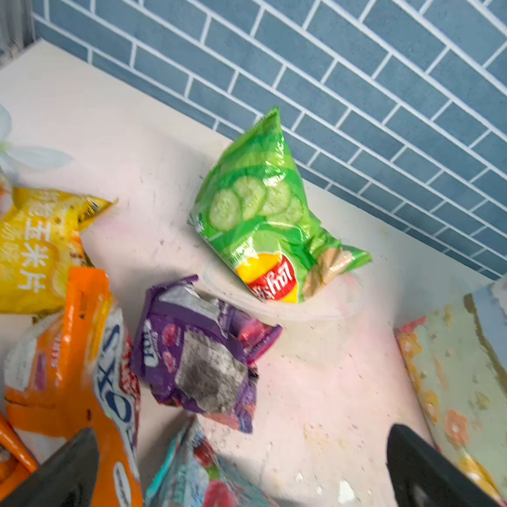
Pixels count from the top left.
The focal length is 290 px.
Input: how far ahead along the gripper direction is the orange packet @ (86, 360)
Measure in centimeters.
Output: 4.4
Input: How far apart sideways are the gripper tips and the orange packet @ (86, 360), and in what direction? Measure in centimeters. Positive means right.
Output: -7.5
